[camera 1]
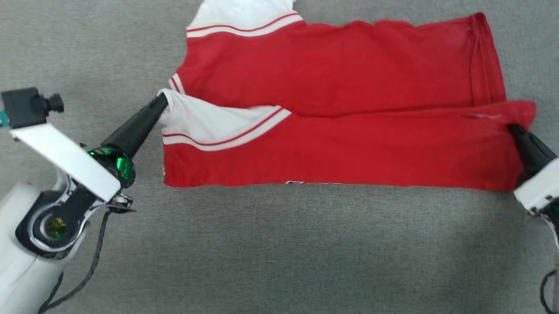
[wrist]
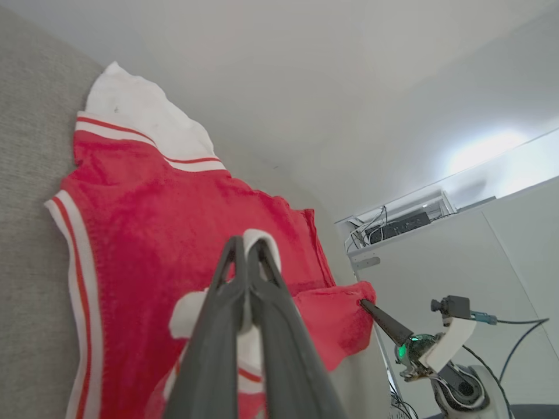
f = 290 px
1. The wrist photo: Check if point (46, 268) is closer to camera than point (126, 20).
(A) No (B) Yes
B
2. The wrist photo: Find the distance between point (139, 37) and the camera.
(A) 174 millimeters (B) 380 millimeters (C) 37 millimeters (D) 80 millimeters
B
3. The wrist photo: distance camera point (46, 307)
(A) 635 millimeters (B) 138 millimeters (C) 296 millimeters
B
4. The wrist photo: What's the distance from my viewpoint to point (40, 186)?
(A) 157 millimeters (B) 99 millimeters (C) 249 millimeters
A
